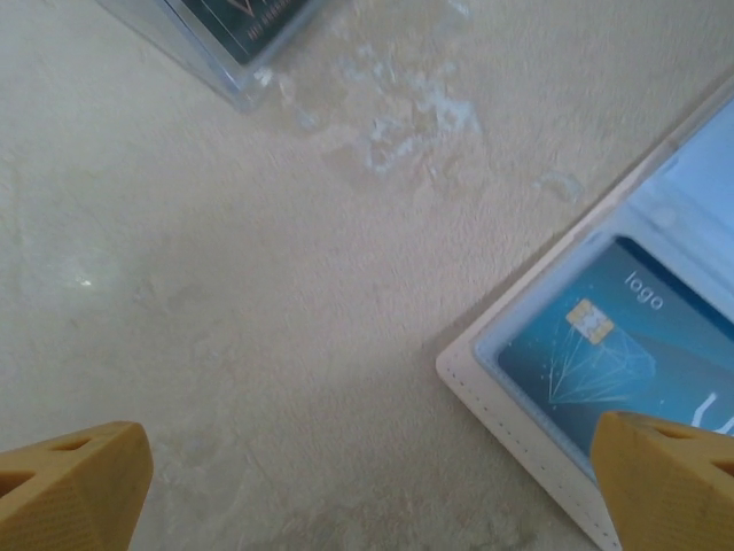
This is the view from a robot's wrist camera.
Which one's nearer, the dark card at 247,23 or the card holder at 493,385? the card holder
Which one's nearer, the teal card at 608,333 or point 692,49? the teal card at 608,333
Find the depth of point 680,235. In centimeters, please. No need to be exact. 13 cm
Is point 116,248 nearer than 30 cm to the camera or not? yes
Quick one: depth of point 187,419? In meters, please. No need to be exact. 0.14 m
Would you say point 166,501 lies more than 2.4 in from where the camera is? yes
